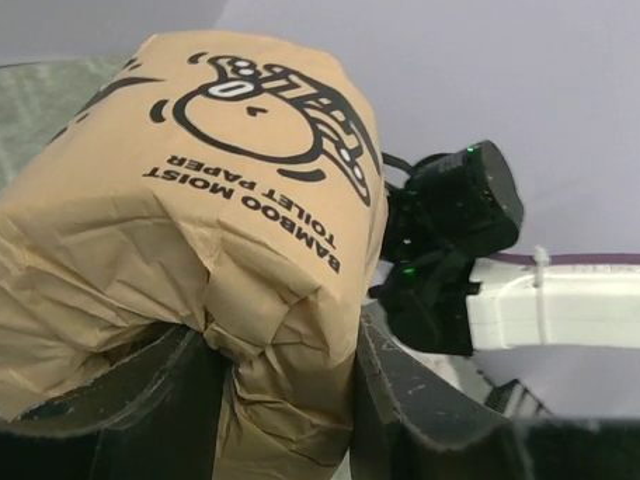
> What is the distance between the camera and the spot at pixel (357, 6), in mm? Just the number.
736
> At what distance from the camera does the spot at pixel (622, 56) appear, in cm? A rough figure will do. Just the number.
60
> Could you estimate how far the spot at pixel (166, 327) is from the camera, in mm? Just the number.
116
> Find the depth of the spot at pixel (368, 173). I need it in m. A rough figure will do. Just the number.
0.14
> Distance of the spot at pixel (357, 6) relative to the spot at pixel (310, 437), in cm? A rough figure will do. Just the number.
72
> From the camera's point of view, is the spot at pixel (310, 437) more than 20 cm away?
nope
